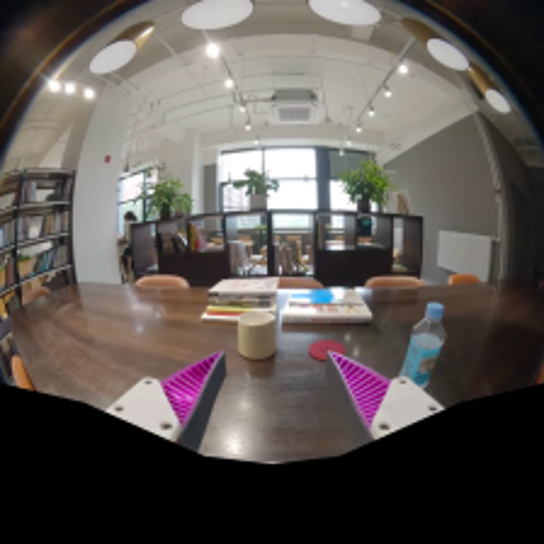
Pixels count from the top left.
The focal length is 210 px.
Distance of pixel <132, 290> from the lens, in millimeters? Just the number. 1005
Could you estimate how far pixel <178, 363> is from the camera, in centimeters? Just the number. 42.0
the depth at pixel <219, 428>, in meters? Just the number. 0.250
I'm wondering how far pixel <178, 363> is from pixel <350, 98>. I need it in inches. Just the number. 210.2
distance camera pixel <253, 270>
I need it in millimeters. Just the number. 1960
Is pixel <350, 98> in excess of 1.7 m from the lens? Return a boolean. true
